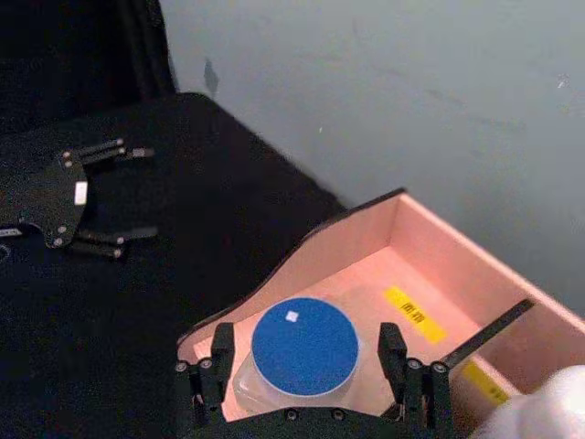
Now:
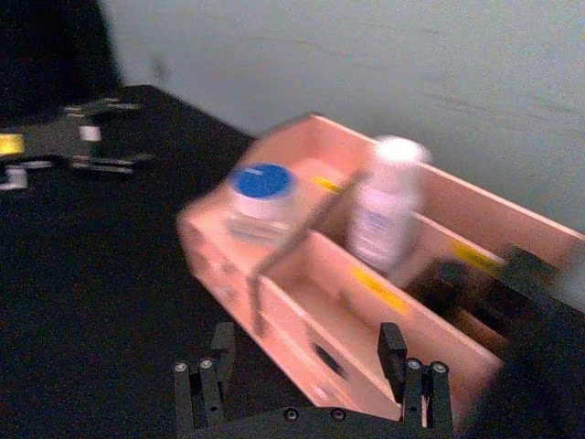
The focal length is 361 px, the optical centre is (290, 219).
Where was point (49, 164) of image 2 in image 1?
[25, 232]
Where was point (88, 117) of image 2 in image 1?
[83, 167]
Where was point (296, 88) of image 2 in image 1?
[374, 129]
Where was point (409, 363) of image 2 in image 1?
on the gripper
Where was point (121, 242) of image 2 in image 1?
[119, 319]
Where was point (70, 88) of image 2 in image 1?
[121, 88]
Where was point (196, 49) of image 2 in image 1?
[254, 59]
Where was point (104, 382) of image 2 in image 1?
out of view
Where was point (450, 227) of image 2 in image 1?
out of view
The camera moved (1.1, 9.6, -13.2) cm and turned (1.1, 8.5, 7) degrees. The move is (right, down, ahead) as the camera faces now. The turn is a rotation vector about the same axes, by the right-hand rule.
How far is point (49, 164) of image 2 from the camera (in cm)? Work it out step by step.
Same point in image 1: (25, 232)
Lens distortion: small
With the camera's turn undone = (25, 232) rotated by (-1.1, -8.5, -7) degrees = (-64, 281)
Disparity in y = 281 - 164 = 117 px
Pixels from centre = 281 - 219 = 62 px
Depth = (focal length · move down - pixels from centre · move ahead) / disparity = (361 · 9.6 - 62 · (-13.2)) / 117 = (3465.6 - (-818.4)) / 117 = 4284 / 117 = 36.6 cm
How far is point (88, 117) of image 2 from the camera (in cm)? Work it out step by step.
Same point in image 1: (83, 167)
Lens distortion: small
With the camera's turn undone = (83, 167) rotated by (-1.1, -8.5, -7) degrees = (0, 201)
Disparity in x = 0 - 88 = -88 px
Pixels from centre = 0 - 290 = -290 px
Depth = (focal length · move right - pixels from centre · move ahead) / disparity = (361 · 1.1 - (-290) · (-13.2)) / (-88) = (397.1 - 3828) / (-88) = -3430.9 / (-88) = 39.0 cm
